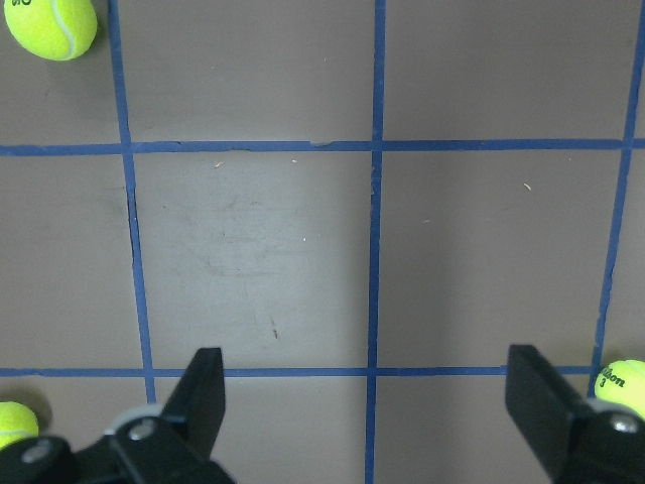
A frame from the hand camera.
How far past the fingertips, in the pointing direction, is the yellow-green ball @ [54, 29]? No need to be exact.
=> 0.25 metres
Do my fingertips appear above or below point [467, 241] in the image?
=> Below
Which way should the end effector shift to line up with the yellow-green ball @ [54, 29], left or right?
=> Left
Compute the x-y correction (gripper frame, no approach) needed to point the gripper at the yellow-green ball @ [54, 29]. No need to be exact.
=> Left by 0.24 metres; up by 0.16 metres
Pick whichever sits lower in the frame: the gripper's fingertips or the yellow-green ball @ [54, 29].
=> The gripper's fingertips
